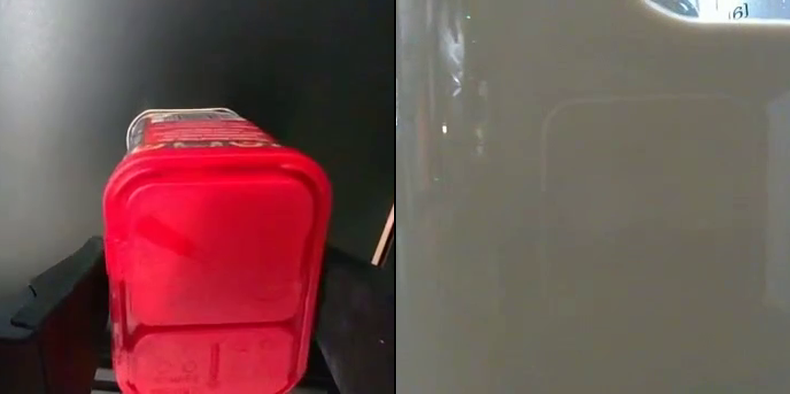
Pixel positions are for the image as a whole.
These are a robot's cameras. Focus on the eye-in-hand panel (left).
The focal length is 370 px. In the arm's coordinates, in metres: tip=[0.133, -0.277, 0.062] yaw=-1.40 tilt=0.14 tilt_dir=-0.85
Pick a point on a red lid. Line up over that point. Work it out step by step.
Red lid: at (120, 267)
Where the gripper would land: (202, 255)
Offset right in the image ~ -0.024 m
Offset up in the image ~ 0.010 m (measured parallel to the ground, though from here the point appears below the landing spot)
Image right, in the arm's axes = (cos(yaw), sin(yaw)) = (cos(-1.40), sin(-1.40)) = (0.170, -0.985)
Image up, in the arm's axes = (-sin(yaw), cos(yaw)) = (0.985, 0.170)
Move = offset right * image right + offset up * image up = -0.024 * (0.170, -0.985) + 0.010 * (0.985, 0.170) = (0.006, 0.025) m
Goal = tip + move = (0.133, -0.277) + (0.006, 0.025) = (0.139, -0.252) m
Length of the move = sqrt(0.006**2 + 0.025**2) = 0.026 m
Lined up to begin with (within 0.02 m)? 0.026 >= 0.02, so no
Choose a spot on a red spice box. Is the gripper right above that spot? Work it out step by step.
Red spice box: at (214, 256)
Where the gripper would land: (202, 255)
Offset right in the image ~ -0.003 m
Offset up in the image ~ 0.013 m
Image right, in the arm's axes = (cos(yaw), sin(yaw)) = (cos(-1.40), sin(-1.40)) = (0.170, -0.985)
Image up, in the arm's axes = (-sin(yaw), cos(yaw)) = (0.985, 0.170)
Move = offset right * image right + offset up * image up = -0.003 * (0.170, -0.985) + 0.013 * (0.985, 0.170) = (0.012, 0.005) m
Goal = tip + move = (0.133, -0.277) + (0.012, 0.005) = (0.145, -0.272) m
Length of the move = sqrt(0.012**2 + 0.005**2) = 0.013 m
Lined up (within 0.02 m)? 0.013 < 0.02, so yes
